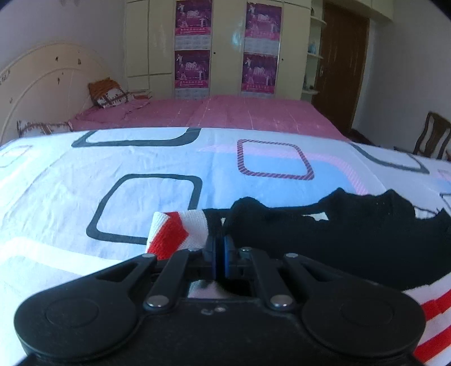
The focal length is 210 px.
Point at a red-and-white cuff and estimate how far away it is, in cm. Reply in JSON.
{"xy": [178, 231], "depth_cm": 15.1}
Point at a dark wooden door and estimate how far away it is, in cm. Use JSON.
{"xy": [344, 64], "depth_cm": 223.2}
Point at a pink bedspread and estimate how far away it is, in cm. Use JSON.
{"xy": [254, 115], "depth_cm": 123.5}
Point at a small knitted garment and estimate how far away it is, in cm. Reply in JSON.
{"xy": [352, 242], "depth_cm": 16.4}
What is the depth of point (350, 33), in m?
1.909
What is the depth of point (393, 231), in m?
0.169
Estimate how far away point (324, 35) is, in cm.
199.2
